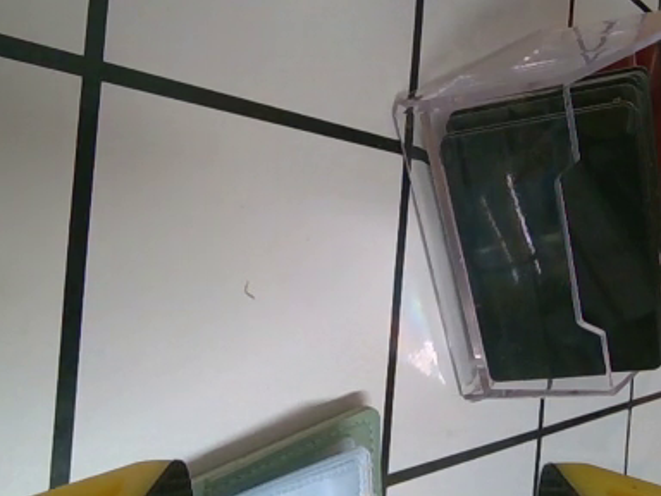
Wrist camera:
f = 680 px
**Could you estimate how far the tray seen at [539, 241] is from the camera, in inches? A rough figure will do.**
I'd estimate 8 inches.

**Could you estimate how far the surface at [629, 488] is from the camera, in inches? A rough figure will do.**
I'd estimate 3 inches.

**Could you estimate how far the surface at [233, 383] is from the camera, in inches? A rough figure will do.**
I'd estimate 6 inches.

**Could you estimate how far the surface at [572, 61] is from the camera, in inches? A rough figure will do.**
I'd estimate 8 inches.

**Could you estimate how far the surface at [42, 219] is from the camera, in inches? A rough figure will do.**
I'd estimate 5 inches.

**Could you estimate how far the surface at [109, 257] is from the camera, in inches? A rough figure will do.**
I'd estimate 5 inches.

